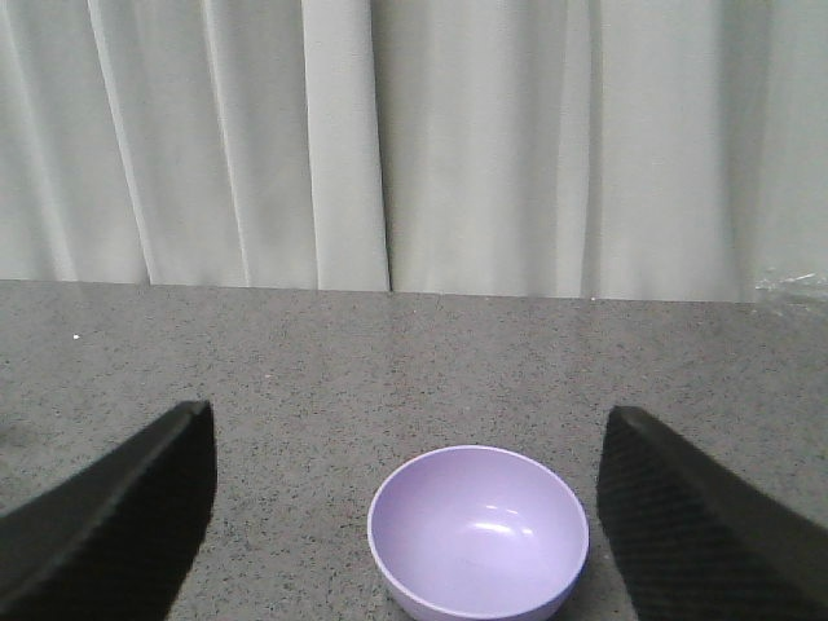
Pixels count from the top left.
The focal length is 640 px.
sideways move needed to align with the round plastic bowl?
right: 4.7 centimeters
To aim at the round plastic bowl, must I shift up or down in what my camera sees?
down
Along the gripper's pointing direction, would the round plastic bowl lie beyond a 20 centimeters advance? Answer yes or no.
yes
